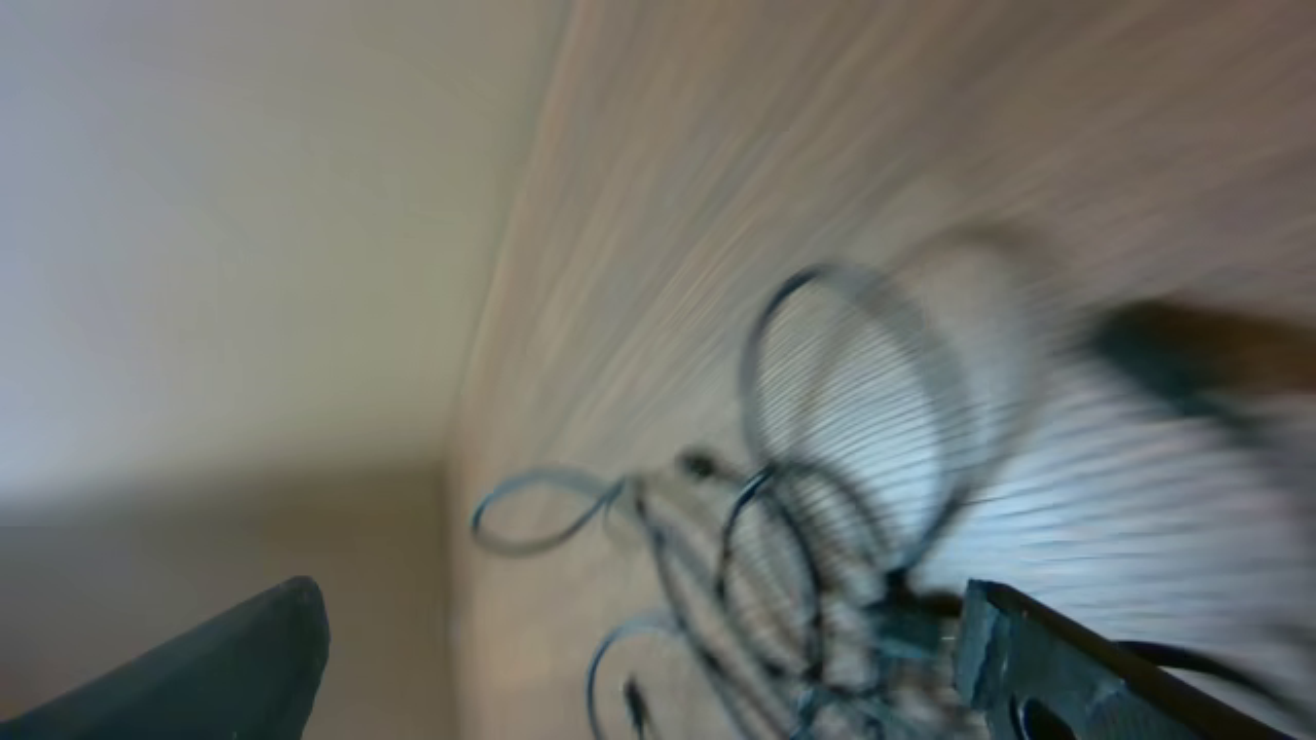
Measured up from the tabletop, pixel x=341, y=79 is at 0.121 m.
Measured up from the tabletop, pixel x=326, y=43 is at 0.129 m.
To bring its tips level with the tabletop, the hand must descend 0.087 m.
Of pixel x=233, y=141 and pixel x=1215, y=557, pixel x=233, y=141 is higher.
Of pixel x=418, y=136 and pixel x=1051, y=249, pixel x=1051, y=249 is lower.
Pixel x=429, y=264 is 0.053 m above the tabletop.
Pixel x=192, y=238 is 0.235 m above the tabletop.
